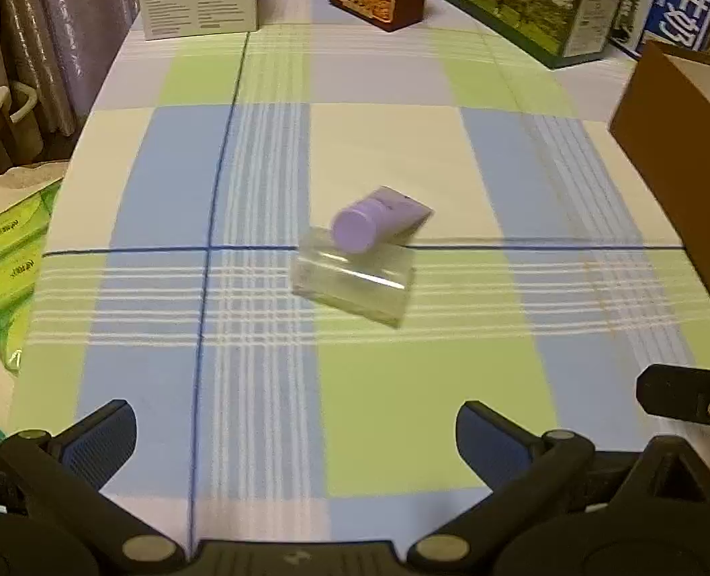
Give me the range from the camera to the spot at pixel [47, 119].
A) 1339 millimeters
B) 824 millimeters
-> A) 1339 millimeters
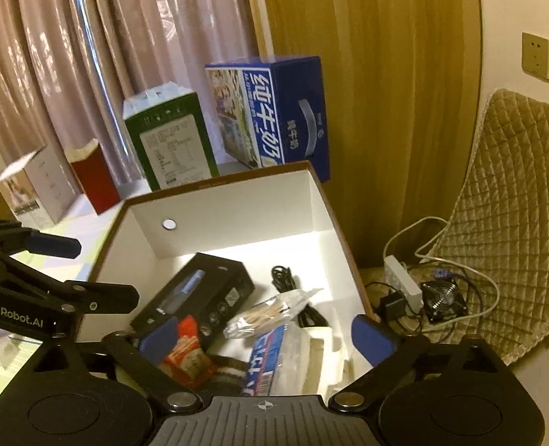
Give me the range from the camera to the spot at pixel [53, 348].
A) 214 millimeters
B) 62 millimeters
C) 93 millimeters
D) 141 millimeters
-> B) 62 millimeters
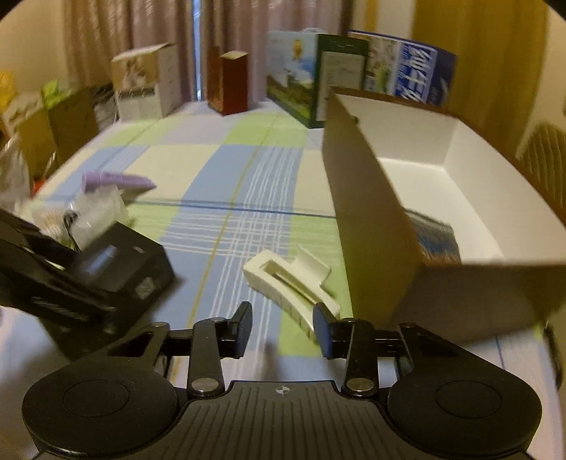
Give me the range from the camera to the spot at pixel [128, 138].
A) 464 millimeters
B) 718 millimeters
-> A) 464 millimeters
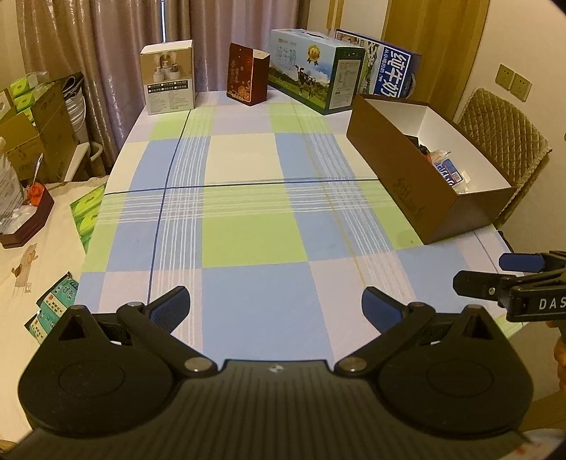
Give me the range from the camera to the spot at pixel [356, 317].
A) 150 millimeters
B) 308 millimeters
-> B) 308 millimeters
